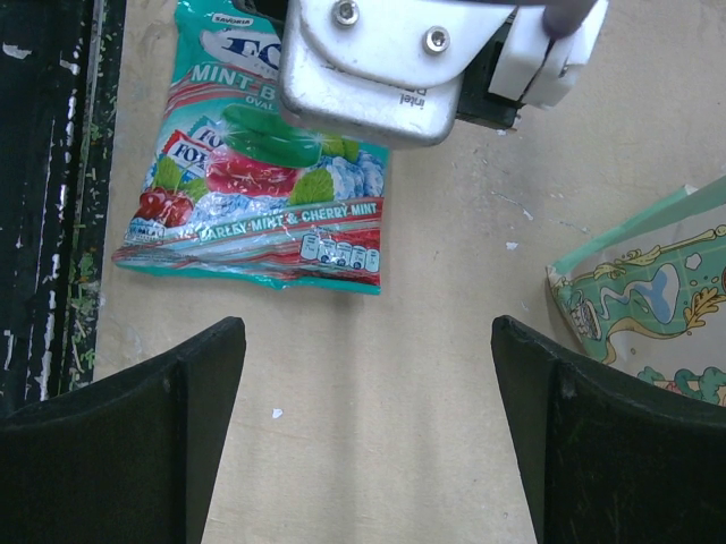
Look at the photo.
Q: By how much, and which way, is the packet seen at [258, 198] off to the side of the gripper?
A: Left: 5.4 centimetres.
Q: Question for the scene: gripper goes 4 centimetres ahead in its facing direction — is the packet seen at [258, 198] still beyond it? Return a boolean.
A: True
